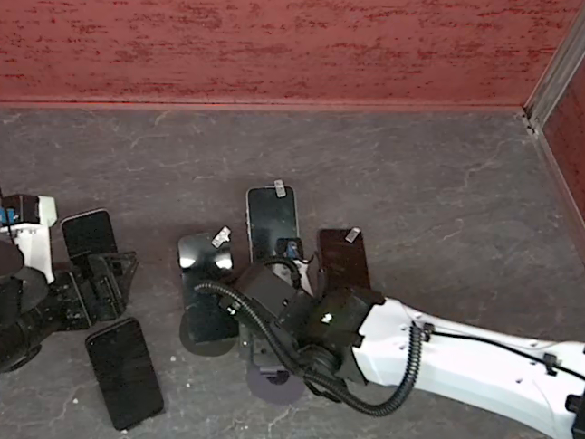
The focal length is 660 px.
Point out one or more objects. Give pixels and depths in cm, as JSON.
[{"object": "black phone", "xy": [82, 234], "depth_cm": 91.2}, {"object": "dark round centre stand", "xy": [211, 348], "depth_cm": 92.4}]
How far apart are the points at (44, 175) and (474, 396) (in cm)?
80.5
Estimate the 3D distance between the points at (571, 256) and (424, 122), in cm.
33.5
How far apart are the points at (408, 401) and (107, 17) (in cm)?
80.4
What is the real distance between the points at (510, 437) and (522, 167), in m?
0.489
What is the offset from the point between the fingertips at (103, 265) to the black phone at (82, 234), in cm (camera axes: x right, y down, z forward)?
-5.2, -2.0, 15.9
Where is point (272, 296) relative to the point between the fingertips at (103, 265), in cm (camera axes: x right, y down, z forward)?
18.3, 1.8, -9.1
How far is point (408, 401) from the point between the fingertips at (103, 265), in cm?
37.3
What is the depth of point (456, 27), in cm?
112.3
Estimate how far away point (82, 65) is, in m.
1.190
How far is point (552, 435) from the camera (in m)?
0.483
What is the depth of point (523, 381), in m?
0.482
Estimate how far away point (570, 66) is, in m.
1.170
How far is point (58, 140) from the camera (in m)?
1.187
